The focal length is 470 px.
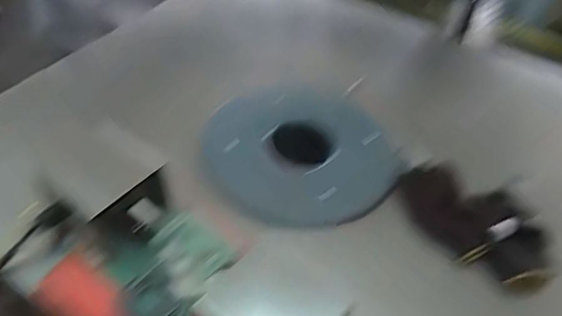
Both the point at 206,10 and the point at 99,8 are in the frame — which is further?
the point at 99,8

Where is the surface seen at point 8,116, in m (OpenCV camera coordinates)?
(-0.474, -0.072, 0.825)

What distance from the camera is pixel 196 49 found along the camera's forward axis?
1.14 meters

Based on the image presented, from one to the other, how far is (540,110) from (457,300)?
1.814 ft

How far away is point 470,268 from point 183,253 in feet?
1.24

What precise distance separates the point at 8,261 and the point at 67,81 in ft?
1.36

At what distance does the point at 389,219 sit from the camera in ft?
2.25

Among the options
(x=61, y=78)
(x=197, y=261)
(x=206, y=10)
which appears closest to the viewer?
(x=197, y=261)

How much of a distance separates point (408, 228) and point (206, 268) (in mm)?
300

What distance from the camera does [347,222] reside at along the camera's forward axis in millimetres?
676

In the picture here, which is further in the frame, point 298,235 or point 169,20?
point 169,20

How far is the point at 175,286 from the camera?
563 millimetres

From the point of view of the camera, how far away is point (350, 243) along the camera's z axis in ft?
2.14

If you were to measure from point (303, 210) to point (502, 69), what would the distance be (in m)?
0.68

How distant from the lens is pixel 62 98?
90.0 cm

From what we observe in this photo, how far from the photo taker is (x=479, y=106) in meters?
1.07

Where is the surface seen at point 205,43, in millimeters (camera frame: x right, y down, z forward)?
(-182, -278, 1148)

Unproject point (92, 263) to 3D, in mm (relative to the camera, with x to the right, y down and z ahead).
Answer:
(-234, 131, 590)

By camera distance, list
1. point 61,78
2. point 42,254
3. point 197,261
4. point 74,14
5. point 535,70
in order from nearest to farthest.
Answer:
point 197,261 < point 42,254 < point 61,78 < point 535,70 < point 74,14

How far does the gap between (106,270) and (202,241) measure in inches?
4.92

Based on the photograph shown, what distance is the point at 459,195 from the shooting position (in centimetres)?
65.6

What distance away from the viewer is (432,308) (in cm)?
59.9

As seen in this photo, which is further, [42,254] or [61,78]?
[61,78]
